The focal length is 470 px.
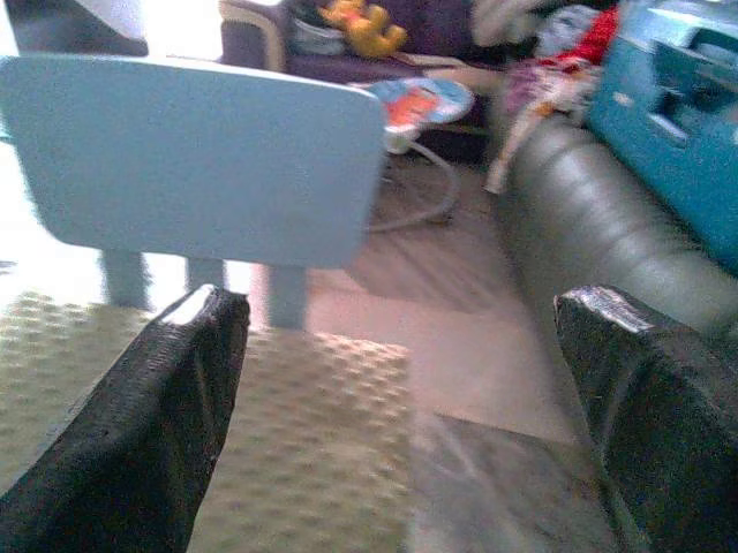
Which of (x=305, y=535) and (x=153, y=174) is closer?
(x=305, y=535)

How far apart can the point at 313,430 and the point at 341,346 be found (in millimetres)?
112

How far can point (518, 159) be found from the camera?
1.15 meters

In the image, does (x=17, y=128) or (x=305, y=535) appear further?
(x=17, y=128)

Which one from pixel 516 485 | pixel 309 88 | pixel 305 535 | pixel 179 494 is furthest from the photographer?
pixel 516 485

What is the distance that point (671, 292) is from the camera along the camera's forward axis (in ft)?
1.98

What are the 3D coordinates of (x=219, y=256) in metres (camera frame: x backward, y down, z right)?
(-0.513, -0.015, -0.163)

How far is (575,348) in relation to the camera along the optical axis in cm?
9.6

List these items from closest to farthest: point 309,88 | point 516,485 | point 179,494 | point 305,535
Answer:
1. point 179,494
2. point 305,535
3. point 309,88
4. point 516,485

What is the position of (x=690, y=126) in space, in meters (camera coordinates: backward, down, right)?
(-0.702, -0.215, 0.480)

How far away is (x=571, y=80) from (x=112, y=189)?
106.0 centimetres

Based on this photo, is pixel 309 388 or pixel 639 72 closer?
pixel 309 388

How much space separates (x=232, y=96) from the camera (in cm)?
44.2

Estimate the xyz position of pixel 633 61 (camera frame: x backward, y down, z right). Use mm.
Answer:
(-864, -384, 487)

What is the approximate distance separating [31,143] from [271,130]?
23.4 cm

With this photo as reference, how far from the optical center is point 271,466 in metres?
0.39

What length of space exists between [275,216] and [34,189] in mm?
244

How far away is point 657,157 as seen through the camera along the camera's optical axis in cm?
77.7

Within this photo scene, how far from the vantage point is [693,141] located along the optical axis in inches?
27.19

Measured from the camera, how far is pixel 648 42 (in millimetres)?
830

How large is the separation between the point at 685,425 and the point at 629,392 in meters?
0.01

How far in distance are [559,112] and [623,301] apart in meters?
1.17

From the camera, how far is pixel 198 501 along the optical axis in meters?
0.08
